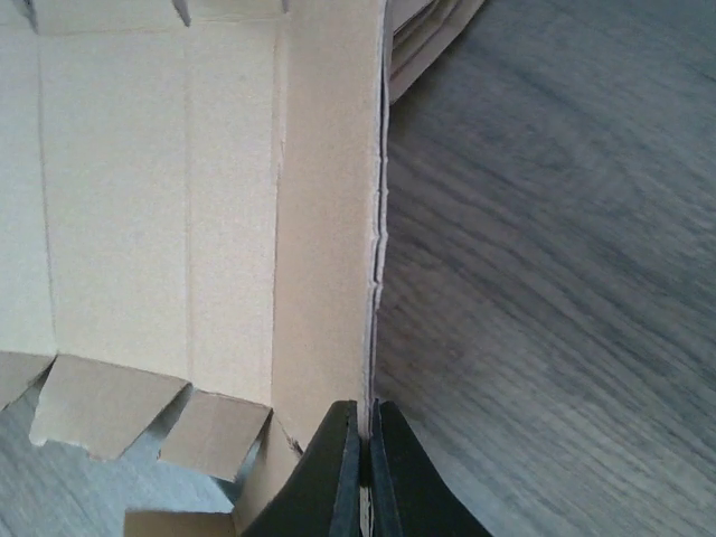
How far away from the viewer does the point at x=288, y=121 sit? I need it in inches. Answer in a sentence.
The point at x=288, y=121 appears at a camera distance of 7.6 in.
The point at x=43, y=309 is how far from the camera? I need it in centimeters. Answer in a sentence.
Looking through the camera, the point at x=43, y=309 is about 22.4 cm away.
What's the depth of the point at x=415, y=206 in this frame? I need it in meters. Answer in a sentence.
The distance between the lens and the point at x=415, y=206 is 0.218 m.
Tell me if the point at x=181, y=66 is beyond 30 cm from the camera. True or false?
false
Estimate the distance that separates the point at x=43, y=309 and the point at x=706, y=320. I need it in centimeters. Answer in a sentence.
Taking depth into account, the point at x=43, y=309 and the point at x=706, y=320 are 31.2 cm apart.
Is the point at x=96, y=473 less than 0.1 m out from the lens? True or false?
false
